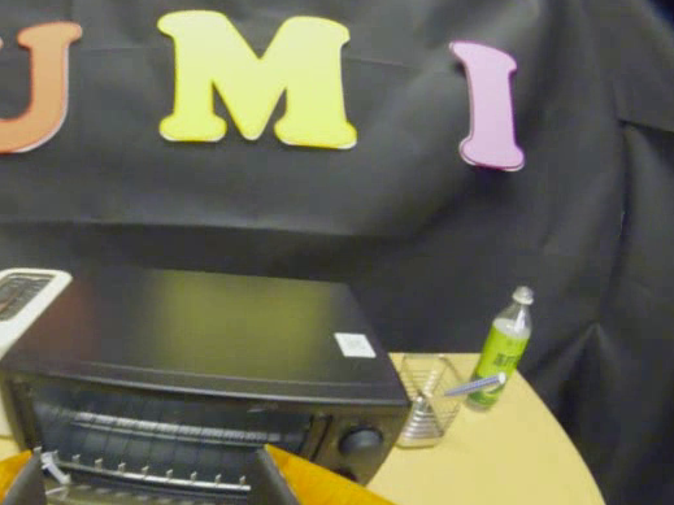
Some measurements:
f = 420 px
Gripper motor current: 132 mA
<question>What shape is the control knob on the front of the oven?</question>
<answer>Round</answer>
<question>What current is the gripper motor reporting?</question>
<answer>The gripper motor is reporting a current of 132 mA.</answer>
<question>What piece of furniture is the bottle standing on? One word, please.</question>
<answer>Table</answer>
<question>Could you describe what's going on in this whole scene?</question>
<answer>A black toaster oven sits on a light wooden table, with a small wire basket and a green-labelled bottle to its right. Behind it hangs a black cloth with large colourful letters, including a yellow M and a pinkish-purple I. Part of a white device is visible at the left edge.</answer>
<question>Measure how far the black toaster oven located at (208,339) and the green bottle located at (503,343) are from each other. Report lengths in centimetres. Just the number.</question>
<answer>44.4</answer>
